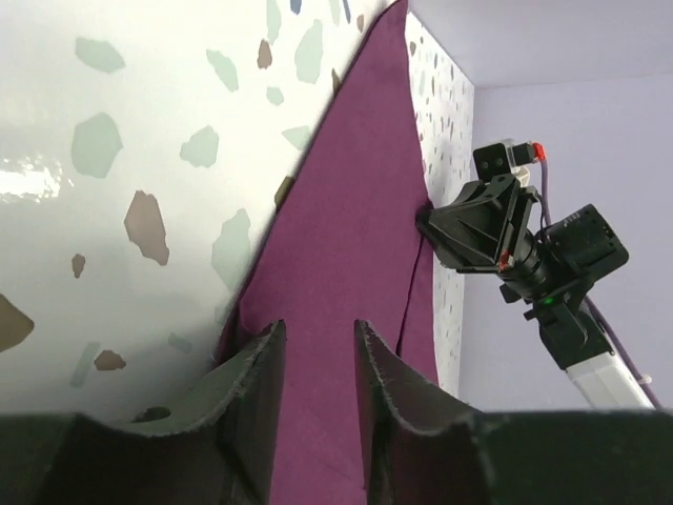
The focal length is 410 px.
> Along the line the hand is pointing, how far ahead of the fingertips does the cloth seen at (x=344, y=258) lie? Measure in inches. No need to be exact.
3in
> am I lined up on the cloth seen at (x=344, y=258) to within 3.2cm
no
